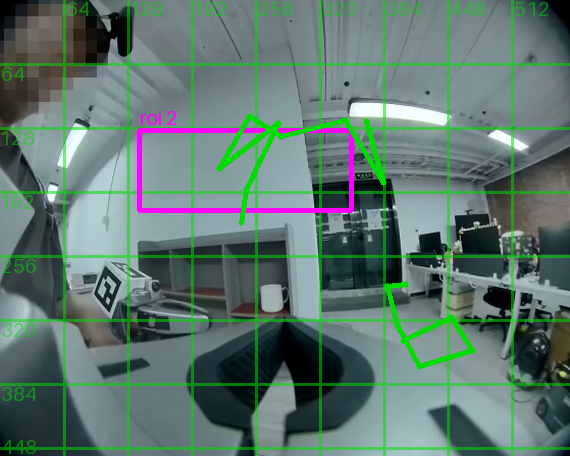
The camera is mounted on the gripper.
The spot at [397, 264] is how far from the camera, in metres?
2.90 m
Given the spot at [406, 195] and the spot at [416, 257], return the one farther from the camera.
the spot at [406, 195]
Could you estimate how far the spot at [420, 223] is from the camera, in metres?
2.83 m
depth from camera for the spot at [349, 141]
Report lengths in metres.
2.22 m
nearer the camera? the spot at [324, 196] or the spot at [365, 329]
the spot at [365, 329]
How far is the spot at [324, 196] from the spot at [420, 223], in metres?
2.30 m
